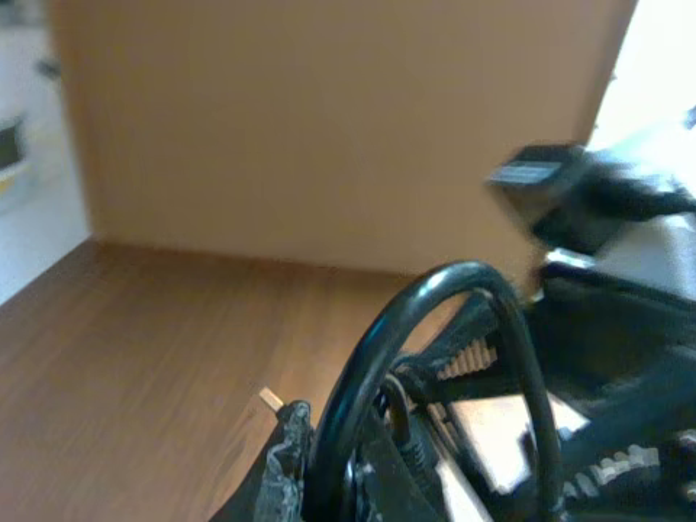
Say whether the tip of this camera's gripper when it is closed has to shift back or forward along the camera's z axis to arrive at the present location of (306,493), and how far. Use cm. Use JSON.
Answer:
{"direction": "back", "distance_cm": 1.7}

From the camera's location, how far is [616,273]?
7.37 inches

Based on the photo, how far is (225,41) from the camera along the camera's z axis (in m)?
0.721

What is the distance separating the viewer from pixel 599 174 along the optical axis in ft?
0.547

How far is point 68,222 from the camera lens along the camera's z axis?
838 mm

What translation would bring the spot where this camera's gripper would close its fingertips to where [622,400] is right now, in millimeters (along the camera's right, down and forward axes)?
(88, 10, 52)

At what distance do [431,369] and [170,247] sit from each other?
781 millimetres

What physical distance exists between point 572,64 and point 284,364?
594 mm

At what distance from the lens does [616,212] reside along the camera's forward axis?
0.569 feet

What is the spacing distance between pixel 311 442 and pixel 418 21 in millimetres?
716

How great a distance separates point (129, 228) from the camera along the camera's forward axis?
89.7 cm

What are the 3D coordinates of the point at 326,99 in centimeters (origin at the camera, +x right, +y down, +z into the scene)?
(-3.4, -25.7, 74.9)

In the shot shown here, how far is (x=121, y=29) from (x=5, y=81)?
18.5 cm

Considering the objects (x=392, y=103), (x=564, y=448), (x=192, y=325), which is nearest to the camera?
(x=564, y=448)

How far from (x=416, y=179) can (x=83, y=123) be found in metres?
0.588

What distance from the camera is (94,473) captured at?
1.539 feet

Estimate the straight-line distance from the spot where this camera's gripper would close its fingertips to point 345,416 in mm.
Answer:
15

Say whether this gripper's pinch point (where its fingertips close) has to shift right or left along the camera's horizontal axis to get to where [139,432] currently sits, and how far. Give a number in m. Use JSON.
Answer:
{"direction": "left", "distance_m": 0.229}

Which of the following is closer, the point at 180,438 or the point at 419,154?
the point at 180,438

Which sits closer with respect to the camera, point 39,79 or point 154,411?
point 154,411

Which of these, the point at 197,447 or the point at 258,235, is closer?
the point at 197,447

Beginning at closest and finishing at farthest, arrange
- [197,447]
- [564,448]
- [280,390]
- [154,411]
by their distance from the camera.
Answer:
[564,448] → [197,447] → [154,411] → [280,390]

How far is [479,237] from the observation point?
33.03 inches

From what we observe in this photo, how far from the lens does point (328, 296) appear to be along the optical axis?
2.613 ft

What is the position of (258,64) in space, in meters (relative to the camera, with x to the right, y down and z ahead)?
(-0.140, -0.308, 0.734)

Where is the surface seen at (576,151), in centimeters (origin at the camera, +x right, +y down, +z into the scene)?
(8.3, -4.0, 17.1)

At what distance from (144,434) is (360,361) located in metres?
0.515
